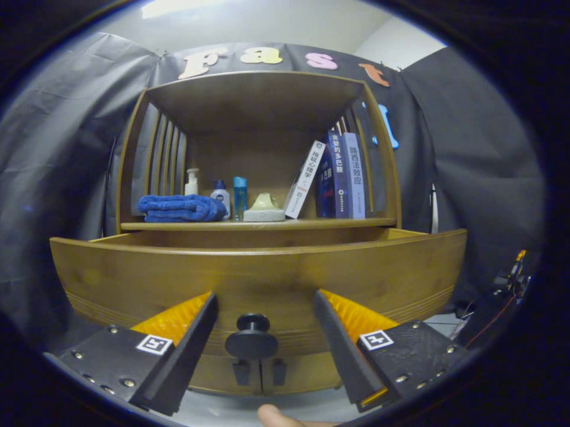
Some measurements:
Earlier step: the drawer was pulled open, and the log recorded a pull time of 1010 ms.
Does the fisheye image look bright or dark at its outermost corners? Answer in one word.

Dark

Guess how far the point at (199, 160) is from the lens. (Unit: cm) Tell me briefly.

About 64.9 cm from the camera.

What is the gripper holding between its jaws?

Nothing, the jaws are open

Tell me the distance from the viewpoint to the pale soap dish @ (264, 207). (Unit: cm) Answer in a sentence.

I'd say 34.3 cm.

Check which of the point at (303, 327) and the folded blue towel @ (181, 207) is farther from the camera. Answer in a sentence.

It would be the folded blue towel @ (181, 207).

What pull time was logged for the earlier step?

1010 ms

Camera distance of the wooden drawer @ (129, 279)? (Unit: cm) Answer in a sentence.

That's 13.1 cm.

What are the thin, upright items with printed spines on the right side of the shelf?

Books

